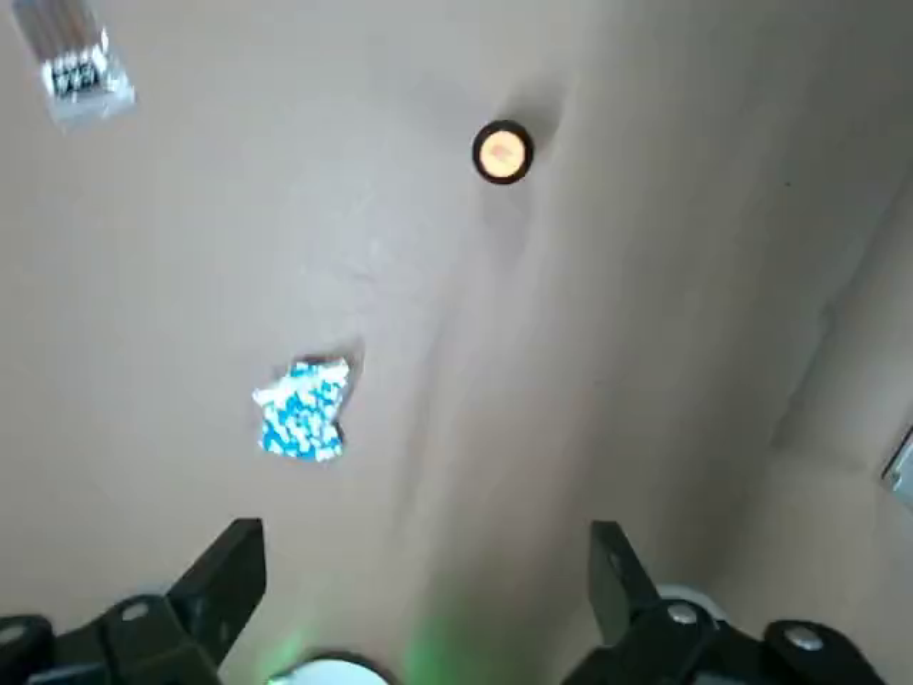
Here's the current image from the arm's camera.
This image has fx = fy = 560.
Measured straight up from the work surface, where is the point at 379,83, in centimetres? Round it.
0
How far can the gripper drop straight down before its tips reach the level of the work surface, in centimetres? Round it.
36
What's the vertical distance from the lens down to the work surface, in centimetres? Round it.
49
